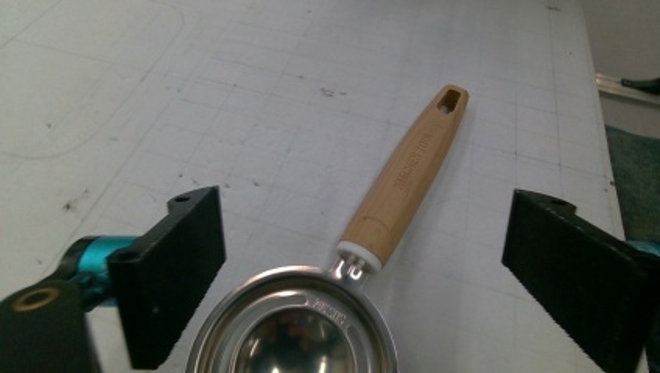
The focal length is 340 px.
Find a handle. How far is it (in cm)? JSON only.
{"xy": [383, 215], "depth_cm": 14.2}
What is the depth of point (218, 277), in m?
0.146
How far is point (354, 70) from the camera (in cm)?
21.6
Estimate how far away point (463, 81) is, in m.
0.215
